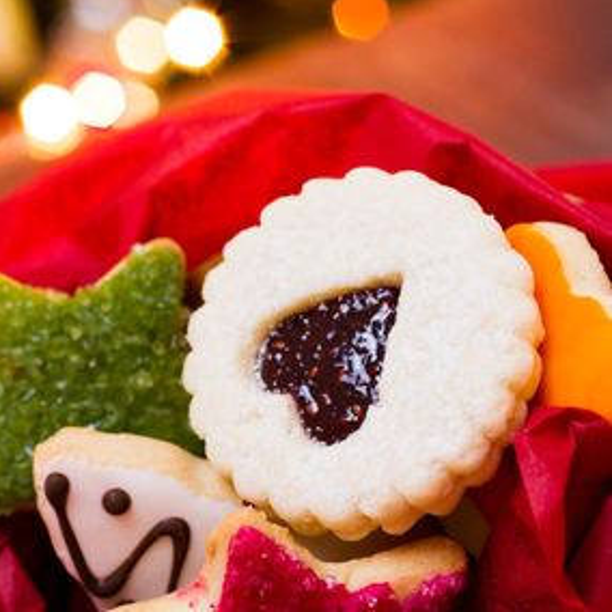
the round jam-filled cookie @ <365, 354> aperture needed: 0.061 m
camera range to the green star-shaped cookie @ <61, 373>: 0.456 m
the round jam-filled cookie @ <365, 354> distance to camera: 0.419 m
